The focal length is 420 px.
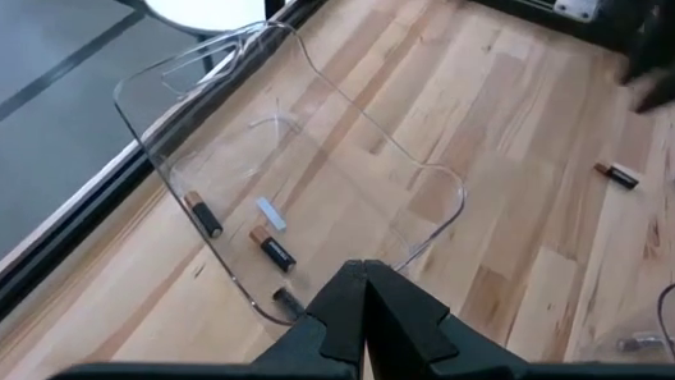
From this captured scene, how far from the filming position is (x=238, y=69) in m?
0.494

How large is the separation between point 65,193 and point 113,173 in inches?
51.02

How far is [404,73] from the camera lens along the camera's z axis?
1.705 feet

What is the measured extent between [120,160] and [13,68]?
6.325ft

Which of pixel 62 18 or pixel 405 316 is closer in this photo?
pixel 405 316

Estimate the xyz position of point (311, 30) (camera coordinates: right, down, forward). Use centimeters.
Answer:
(-3.5, -21.3, 56.1)

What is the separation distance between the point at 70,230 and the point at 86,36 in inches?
78.96

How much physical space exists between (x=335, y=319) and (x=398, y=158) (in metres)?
0.382

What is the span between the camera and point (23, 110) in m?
1.669

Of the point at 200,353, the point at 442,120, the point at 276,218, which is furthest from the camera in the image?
the point at 442,120

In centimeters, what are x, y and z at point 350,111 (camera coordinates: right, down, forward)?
(1.5, -8.9, 47.7)

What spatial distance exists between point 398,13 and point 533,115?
0.239 meters

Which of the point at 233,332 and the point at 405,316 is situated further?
the point at 233,332

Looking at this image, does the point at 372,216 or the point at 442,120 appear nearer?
the point at 372,216

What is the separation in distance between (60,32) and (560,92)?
2235mm

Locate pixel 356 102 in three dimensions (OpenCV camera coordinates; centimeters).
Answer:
(2.1, -10.0, 48.6)

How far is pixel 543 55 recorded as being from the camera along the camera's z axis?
554 millimetres

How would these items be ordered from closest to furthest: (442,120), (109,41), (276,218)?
(276,218)
(442,120)
(109,41)

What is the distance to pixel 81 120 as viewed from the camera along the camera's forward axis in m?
1.650

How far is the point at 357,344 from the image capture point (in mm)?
62

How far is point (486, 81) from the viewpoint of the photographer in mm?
519

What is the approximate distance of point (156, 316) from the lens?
333mm

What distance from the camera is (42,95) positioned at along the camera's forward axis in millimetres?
1721
